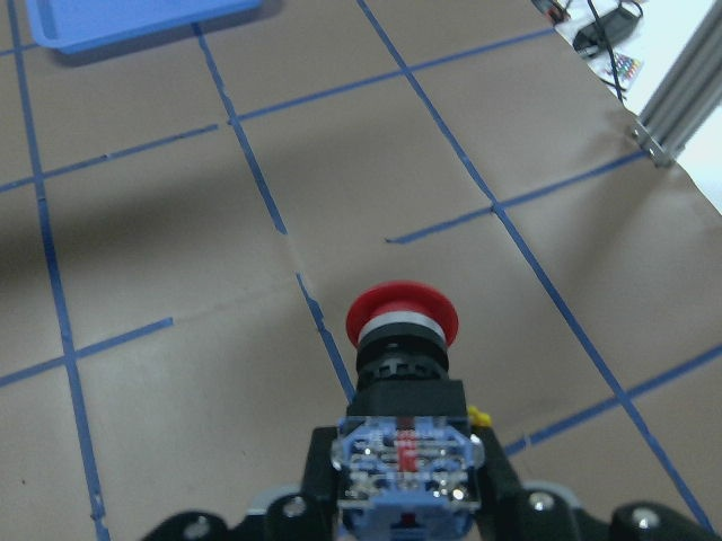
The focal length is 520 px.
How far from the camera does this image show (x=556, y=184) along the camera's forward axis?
2.031 feet

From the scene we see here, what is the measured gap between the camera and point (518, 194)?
0.611 meters

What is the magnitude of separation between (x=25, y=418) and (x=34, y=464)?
45 mm

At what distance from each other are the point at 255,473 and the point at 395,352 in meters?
0.350

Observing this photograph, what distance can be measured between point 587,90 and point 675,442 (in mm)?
448

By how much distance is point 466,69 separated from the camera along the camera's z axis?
0.705 m

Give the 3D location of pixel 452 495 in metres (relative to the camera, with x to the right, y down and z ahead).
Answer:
(0.021, 0.053, 0.124)

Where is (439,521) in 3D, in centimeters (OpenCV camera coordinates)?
(1.8, 6.0, 12.6)

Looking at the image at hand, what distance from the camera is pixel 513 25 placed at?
748mm

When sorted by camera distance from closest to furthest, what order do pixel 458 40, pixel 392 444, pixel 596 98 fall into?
pixel 392 444 → pixel 596 98 → pixel 458 40

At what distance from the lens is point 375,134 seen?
649mm

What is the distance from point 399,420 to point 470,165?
0.532 metres

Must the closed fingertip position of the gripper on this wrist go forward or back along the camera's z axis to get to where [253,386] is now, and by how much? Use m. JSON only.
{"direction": "forward", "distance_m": 0.341}

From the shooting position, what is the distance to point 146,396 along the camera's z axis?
0.495 metres

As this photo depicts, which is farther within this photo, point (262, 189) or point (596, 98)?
point (596, 98)

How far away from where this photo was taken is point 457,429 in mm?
140

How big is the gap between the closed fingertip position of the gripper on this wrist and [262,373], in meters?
0.365

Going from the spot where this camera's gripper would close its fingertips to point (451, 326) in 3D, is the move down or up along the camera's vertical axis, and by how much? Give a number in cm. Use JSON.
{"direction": "up", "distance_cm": 3.6}

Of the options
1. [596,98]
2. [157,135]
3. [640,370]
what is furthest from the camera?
[596,98]

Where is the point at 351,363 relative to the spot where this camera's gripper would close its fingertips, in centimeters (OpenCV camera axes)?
(-2.4, 3.3, 35.3)

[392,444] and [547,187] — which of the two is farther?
[547,187]

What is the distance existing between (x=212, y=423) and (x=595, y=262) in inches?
16.83

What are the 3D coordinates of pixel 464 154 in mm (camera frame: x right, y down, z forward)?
(122, -141, 636)

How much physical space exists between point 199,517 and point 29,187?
627 mm

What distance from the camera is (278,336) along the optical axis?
0.524 metres

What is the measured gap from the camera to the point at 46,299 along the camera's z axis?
539mm

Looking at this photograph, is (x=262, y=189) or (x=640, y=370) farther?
(x=262, y=189)
